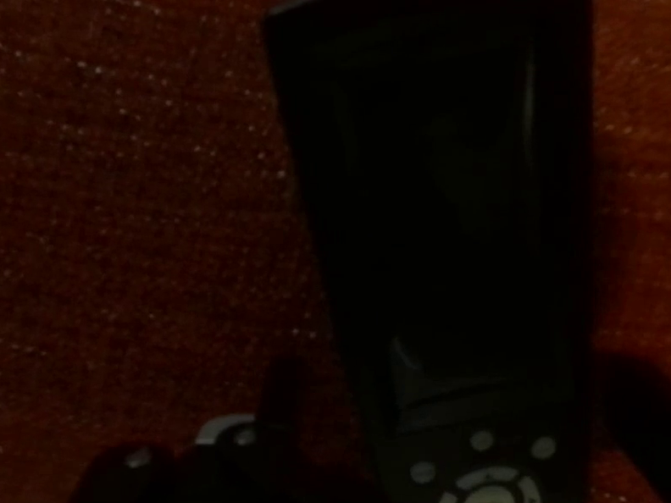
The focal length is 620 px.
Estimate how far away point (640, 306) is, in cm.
15.4
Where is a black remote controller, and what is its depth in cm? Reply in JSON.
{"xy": [436, 96], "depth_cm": 11.1}
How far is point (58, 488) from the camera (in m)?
0.200
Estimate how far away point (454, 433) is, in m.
0.135
